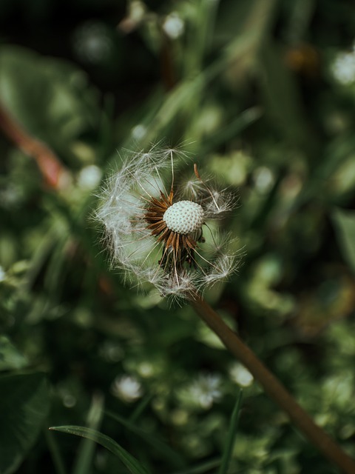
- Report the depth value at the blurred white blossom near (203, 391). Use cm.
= 33.5
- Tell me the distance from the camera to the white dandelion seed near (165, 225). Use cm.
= 22.8
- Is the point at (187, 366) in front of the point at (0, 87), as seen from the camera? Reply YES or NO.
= YES.
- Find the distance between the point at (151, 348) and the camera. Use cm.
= 33.4
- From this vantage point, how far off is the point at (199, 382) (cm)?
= 33.8
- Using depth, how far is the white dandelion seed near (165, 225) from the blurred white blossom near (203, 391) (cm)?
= 12.2
